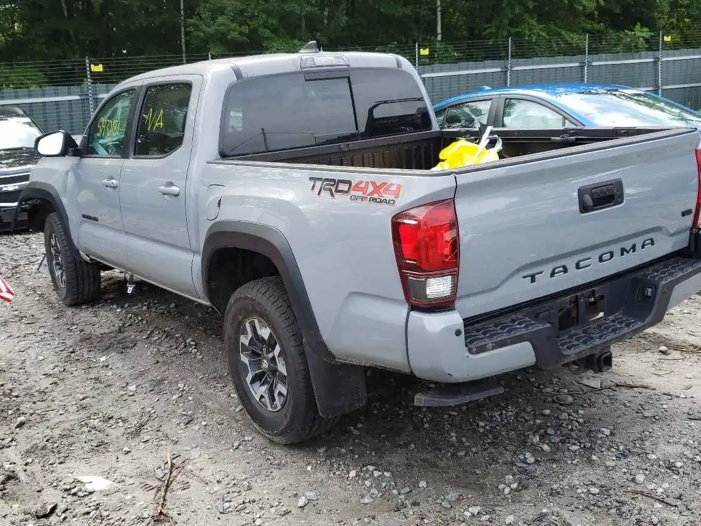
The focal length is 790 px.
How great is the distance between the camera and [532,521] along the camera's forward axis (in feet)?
11.5

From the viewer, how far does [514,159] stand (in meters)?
3.44

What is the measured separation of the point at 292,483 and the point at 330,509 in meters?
0.31

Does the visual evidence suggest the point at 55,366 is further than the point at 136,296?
No

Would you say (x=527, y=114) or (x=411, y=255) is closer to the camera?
(x=411, y=255)

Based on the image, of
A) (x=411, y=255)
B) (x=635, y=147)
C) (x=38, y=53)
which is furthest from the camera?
(x=38, y=53)

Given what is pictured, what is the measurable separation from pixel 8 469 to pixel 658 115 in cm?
647

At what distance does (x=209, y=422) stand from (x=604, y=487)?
7.40 feet

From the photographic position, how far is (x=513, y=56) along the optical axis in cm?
2710

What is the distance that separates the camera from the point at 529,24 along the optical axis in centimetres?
2833

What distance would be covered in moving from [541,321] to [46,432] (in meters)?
3.01

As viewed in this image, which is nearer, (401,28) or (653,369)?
(653,369)

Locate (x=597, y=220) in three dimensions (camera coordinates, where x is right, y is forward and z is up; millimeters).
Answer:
(1162, 3717, 199)

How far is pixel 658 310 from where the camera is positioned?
3.97 meters

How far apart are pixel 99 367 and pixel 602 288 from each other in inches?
141

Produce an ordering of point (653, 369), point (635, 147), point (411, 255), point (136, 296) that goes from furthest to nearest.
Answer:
1. point (136, 296)
2. point (653, 369)
3. point (635, 147)
4. point (411, 255)

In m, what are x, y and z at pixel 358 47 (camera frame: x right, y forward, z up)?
(0.26, 26.93, 7.32)

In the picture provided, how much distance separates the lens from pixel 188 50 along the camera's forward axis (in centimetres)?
2478

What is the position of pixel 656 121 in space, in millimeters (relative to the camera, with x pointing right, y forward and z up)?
(2969, 7638, 1374)

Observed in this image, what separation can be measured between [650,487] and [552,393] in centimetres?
109

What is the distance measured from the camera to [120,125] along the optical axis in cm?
579

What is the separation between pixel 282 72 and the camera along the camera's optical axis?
491cm

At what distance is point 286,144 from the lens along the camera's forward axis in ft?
16.0
